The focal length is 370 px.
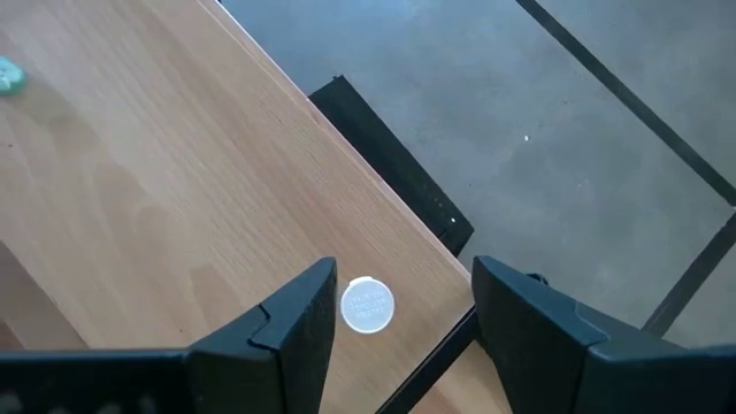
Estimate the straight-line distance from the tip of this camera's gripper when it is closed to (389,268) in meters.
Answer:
0.146

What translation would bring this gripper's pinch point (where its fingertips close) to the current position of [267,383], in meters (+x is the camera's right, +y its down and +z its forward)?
(-0.026, 0.007, -0.055)

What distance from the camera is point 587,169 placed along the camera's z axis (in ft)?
4.652

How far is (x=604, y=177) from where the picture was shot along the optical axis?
1.422 metres

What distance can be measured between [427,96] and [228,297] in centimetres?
127.9

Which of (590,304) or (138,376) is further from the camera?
(590,304)

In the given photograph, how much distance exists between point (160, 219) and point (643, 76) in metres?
1.932

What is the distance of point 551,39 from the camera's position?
1544 millimetres

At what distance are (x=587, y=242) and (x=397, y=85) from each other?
896mm

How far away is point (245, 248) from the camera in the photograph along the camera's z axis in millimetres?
247

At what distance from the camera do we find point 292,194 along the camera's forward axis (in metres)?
0.261

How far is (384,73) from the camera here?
138.6 centimetres

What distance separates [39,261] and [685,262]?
1.807 m

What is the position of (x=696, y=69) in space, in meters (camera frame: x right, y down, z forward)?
(1.405, -0.610, 1.622)

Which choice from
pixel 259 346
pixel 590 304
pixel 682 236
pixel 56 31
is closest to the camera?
pixel 259 346

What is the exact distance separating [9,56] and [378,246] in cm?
28.4

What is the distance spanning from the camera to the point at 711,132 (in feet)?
5.094

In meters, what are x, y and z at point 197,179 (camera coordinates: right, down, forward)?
(-0.122, -0.019, 0.253)

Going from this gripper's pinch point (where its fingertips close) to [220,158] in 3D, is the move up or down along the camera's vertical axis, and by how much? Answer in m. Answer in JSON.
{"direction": "up", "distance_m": 0.054}

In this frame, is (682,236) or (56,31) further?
(682,236)

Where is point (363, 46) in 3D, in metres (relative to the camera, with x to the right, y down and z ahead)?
(-0.045, -0.609, 1.400)

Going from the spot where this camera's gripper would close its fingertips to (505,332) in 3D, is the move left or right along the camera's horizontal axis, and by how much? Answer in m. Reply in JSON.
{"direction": "right", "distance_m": 0.019}

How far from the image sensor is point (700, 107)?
62.09 inches

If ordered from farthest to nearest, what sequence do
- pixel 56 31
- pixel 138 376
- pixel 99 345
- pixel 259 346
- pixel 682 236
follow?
pixel 682 236, pixel 56 31, pixel 99 345, pixel 259 346, pixel 138 376

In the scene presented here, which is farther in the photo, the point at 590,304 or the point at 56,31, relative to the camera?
the point at 590,304

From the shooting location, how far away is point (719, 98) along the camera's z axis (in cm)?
160.1

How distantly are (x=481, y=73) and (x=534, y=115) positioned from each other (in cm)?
26.3
